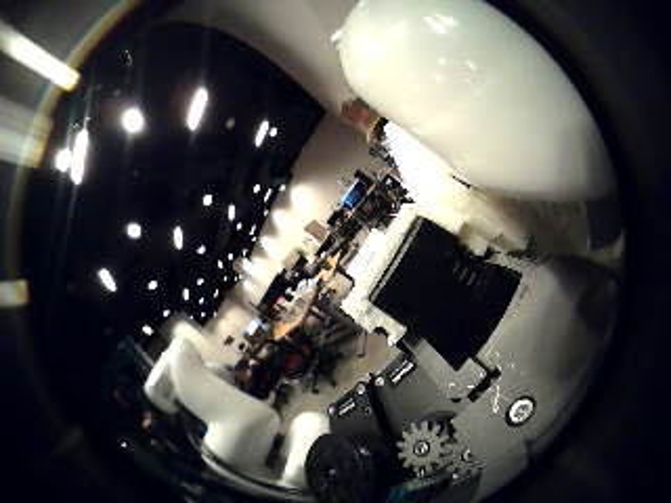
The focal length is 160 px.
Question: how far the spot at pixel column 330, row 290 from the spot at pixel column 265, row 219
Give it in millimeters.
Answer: 4575 mm

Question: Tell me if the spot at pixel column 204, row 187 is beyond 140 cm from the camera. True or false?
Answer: True

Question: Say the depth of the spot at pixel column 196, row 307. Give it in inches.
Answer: 199.2 in

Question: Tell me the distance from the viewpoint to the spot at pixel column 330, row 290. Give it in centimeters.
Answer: 400.5 cm

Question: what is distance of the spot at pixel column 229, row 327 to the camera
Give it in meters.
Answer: 5.833 m

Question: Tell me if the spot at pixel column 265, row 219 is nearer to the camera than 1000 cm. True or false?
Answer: True

